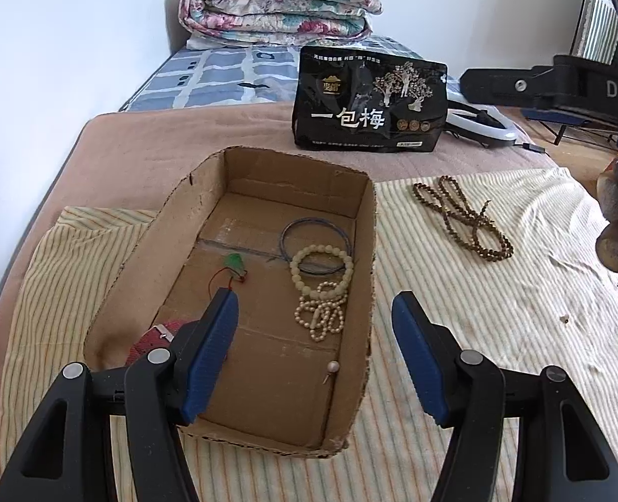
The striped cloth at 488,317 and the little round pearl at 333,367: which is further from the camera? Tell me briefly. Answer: The striped cloth lies farther out.
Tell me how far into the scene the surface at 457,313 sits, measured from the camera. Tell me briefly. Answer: Looks like 26.7 cm.
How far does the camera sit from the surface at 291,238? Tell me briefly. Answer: That's 30.8 cm.
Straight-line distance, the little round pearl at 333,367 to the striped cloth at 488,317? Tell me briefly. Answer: About 16.3 cm apart.
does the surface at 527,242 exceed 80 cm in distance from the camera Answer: No
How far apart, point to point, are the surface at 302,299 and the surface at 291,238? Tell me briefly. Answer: I get 7.1 cm.
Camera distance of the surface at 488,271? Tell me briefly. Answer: 30.2 cm.
